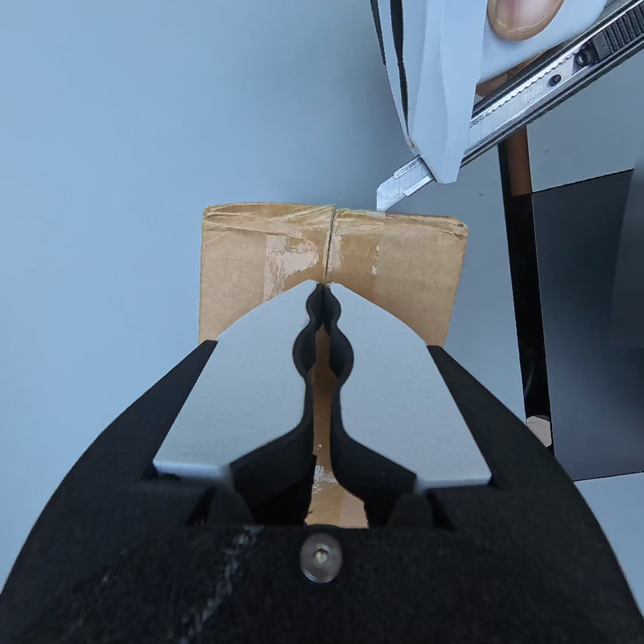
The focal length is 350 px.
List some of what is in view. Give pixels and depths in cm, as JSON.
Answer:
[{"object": "cardboard box", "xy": [413, 260], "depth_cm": 14.1}, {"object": "knife", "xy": [540, 88], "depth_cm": 12.0}, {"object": "tabletop", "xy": [63, 124], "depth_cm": 26.7}]

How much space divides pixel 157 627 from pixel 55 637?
1.1 cm

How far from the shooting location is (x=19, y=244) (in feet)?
0.964

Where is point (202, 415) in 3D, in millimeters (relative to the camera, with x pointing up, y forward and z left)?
(-20, 74, 25)

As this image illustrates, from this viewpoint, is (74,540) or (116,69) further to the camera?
(116,69)

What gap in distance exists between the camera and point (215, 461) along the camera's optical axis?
0.214 ft

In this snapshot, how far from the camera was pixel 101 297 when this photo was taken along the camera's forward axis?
0.301 metres

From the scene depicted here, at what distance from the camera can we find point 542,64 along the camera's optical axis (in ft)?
0.386

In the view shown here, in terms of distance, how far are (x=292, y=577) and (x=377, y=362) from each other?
0.051 meters

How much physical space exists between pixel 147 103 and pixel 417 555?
0.319 meters

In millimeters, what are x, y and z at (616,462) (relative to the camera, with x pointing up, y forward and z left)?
(-123, 308, -258)

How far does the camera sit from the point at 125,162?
0.271 metres

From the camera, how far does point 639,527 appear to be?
324 millimetres

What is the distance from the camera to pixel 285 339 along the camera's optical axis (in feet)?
0.312

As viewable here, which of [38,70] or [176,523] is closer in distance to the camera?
[176,523]

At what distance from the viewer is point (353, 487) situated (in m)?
0.073

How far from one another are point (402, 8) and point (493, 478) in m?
0.141
